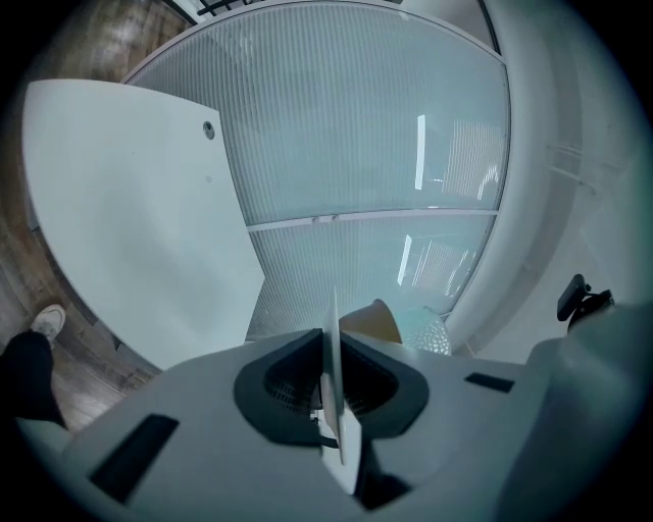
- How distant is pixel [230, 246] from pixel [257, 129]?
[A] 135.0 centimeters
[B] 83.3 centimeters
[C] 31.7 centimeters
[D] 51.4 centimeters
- D
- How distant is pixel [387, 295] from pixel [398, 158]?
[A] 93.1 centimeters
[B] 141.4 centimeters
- A
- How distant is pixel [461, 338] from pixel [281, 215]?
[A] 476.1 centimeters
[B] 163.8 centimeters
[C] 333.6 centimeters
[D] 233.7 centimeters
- C
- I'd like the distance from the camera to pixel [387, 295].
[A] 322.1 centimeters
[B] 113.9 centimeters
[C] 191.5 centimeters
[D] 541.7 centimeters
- B
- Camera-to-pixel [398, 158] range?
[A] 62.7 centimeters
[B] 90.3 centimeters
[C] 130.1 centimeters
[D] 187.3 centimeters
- A
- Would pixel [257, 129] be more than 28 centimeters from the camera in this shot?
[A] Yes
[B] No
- A
